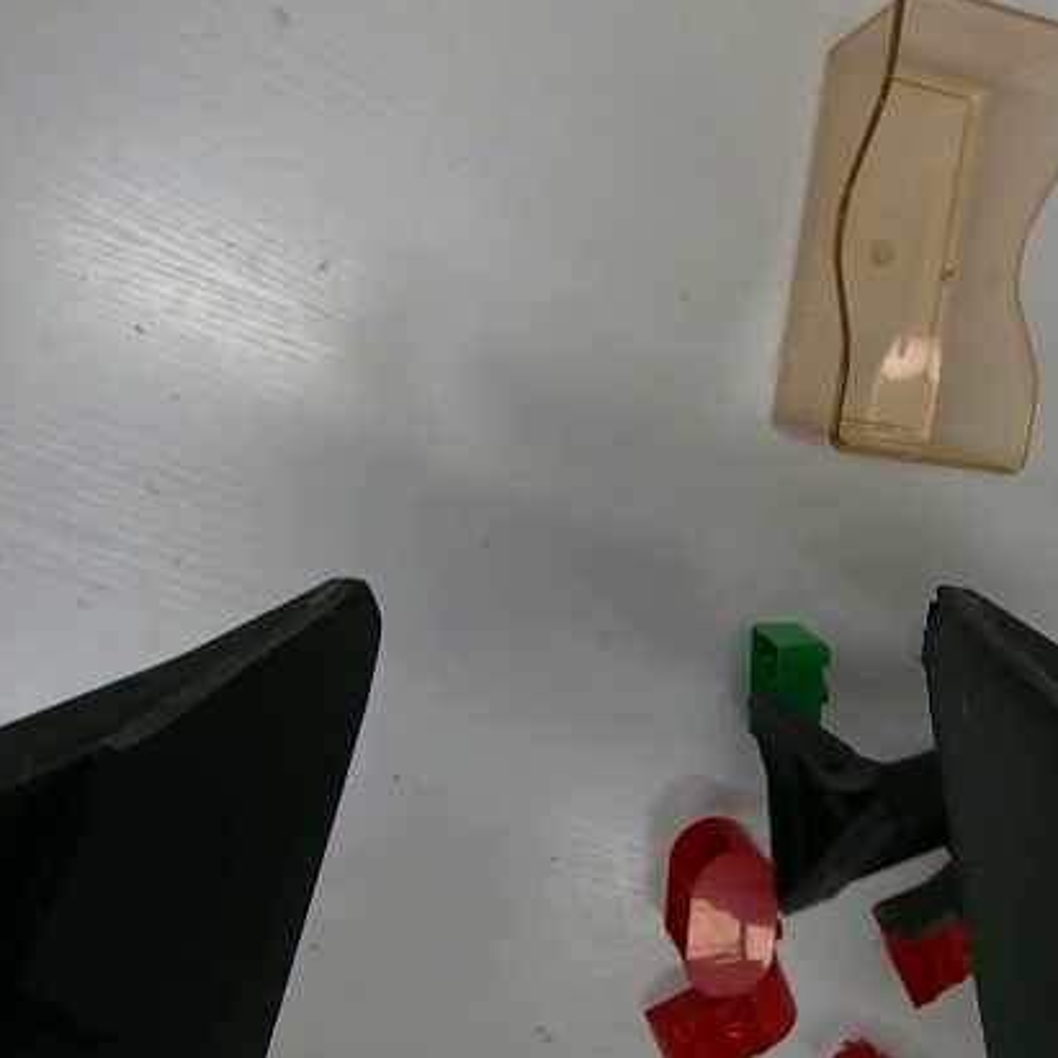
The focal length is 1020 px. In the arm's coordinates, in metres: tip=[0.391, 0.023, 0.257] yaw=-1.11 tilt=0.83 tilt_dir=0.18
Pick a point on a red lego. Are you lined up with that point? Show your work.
Red lego: pixel (706, 1033)
Where the gripper would land if lowered straight down: (472, 481)
Gap right in the picture ≈ 0.092 m
Gap up in the picture ≈ -0.231 m
Picture right, in the arm's axes = (cos(yaw), sin(yaw)) = (cos(-1.11), sin(-1.11)) = (0.445, -0.896)
Picture up, in the arm's axes = (-sin(yaw), cos(yaw)) = (0.896, 0.445)
Move = gap right × picture right + gap up × picture up = 0.092 × (0.445, -0.896) + (-0.231) × (0.896, 0.445) = (-0.166, -0.185) m
Goal = tip + move = (0.391, 0.023) + (-0.166, -0.185) = (0.225, -0.162) m
Length of the move = √((-0.166)² + (-0.185)²) = 0.249 m
Lined up (within 0.02 m)? 0.249 ≥ 0.02, so no
